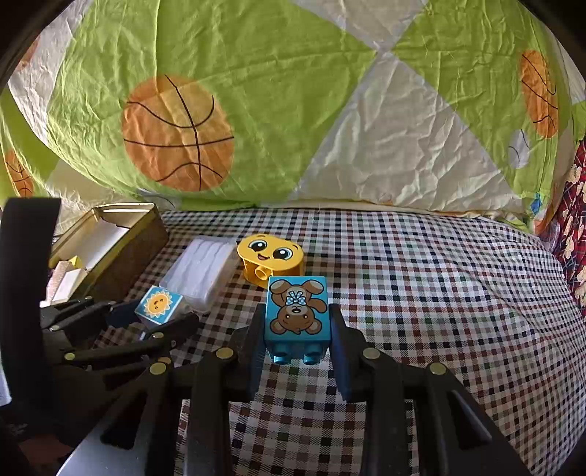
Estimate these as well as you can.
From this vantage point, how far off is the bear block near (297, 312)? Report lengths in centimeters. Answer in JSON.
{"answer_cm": 10.6}
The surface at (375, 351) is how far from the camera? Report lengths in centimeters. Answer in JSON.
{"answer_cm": 7.6}
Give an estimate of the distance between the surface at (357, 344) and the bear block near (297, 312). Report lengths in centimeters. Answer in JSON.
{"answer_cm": 3.4}
